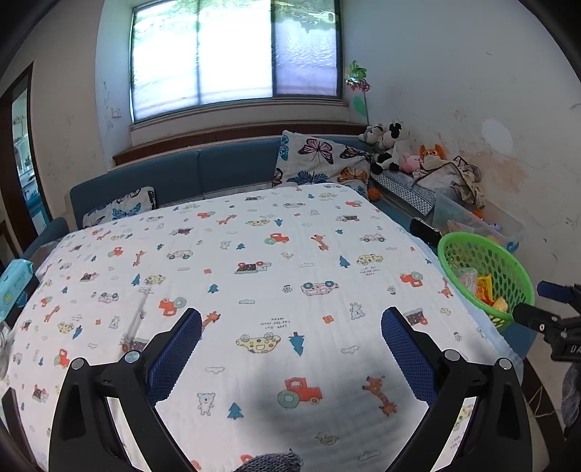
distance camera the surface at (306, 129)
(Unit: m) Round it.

1.5

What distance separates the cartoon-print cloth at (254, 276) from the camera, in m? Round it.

0.3

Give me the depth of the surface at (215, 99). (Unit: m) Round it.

1.6

